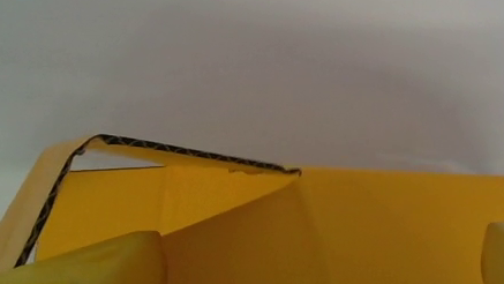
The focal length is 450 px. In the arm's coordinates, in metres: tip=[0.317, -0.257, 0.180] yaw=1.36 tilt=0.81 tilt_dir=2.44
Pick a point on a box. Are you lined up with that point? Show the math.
Box: at (381, 246)
Where the gripper would land if it went straight down: (297, 246)
Offset right in the picture ≈ 0.025 m
Offset up in the picture ≈ -0.001 m
Picture right, in the arm's axes = (cos(yaw), sin(yaw)) = (cos(1.36), sin(1.36)) = (0.209, 0.978)
Picture up, in the arm's axes = (-sin(yaw), cos(yaw)) = (-0.978, 0.209)
Move = offset right × picture right + offset up × picture up = 0.025 × (0.209, 0.978) + (-0.001) × (-0.978, 0.209) = (0.006, 0.024) m
New position = tip + move = (0.317, -0.257) + (0.006, 0.024) = (0.323, -0.233) m
Distance to move = √(0.006² + 0.024²) = 0.025 m
Lined up (within 0.02 m)? 0.025 ≥ 0.02, so no
